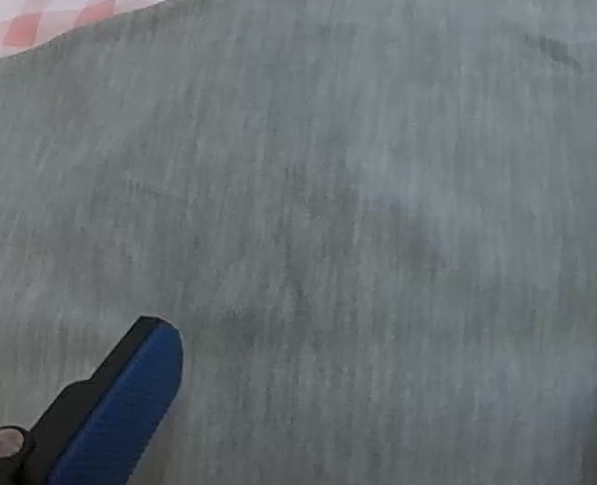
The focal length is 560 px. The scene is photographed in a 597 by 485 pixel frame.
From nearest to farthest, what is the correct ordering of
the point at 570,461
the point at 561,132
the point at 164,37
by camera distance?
the point at 570,461, the point at 561,132, the point at 164,37

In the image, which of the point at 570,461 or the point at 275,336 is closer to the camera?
the point at 570,461

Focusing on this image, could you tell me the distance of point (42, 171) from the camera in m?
0.160

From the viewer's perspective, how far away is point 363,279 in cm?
12.9

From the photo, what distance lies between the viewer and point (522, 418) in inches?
4.43

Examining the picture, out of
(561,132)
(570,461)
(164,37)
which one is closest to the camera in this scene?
(570,461)

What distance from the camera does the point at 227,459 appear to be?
127 millimetres

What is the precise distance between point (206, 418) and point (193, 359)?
0.048 feet

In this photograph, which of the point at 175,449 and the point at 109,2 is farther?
the point at 109,2

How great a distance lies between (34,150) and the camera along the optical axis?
16.4 centimetres

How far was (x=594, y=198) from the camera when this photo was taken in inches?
4.81

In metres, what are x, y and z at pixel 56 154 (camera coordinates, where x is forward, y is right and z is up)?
(0.162, -0.077, 0.025)

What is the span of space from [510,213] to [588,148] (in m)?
0.028

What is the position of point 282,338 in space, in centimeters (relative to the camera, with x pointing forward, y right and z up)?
(13.1, -0.4, -2.3)

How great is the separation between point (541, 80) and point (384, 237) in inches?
2.47

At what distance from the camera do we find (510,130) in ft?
0.438

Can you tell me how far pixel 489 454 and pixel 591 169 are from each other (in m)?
0.075

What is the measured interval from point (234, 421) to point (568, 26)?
143mm

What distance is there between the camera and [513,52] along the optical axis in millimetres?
141

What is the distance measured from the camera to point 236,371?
0.432 ft

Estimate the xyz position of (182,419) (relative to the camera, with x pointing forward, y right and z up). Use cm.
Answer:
(13.3, -3.0, -4.4)

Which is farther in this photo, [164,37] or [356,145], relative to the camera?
[164,37]

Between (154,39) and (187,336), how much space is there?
0.313 feet
